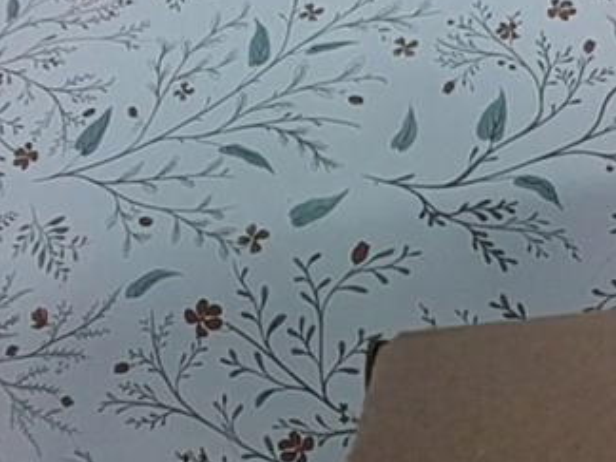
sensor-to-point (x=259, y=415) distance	29.2 centimeters
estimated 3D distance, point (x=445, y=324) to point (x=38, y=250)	22.6 centimeters
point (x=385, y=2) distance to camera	35.7 centimeters
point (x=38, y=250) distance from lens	35.0 centimeters
